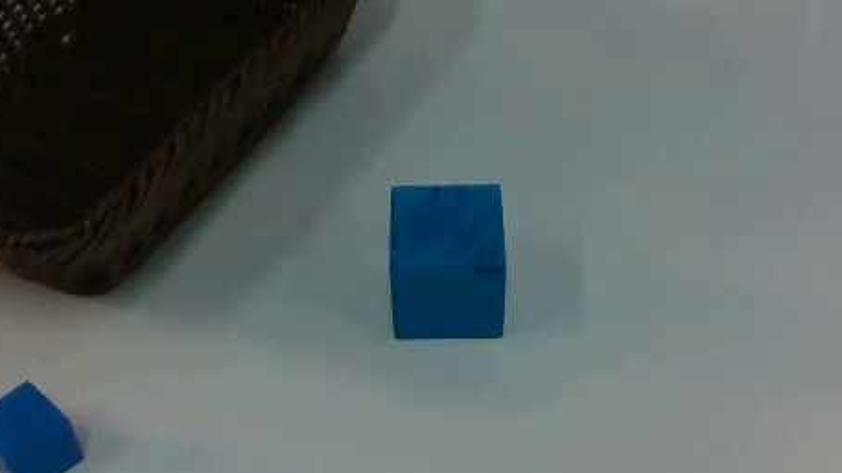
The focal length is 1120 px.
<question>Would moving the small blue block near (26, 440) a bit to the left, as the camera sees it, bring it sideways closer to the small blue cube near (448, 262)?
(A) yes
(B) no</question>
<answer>(B)</answer>
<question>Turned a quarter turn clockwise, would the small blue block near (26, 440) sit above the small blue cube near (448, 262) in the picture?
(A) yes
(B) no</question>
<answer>(A)</answer>
